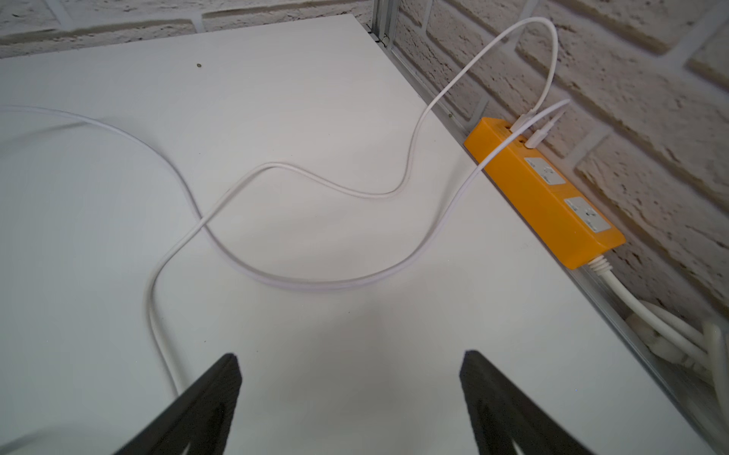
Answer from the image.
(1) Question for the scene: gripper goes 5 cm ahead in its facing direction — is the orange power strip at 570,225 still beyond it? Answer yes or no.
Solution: Yes
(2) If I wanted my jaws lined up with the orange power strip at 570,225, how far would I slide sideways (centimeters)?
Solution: Right 17.9 cm
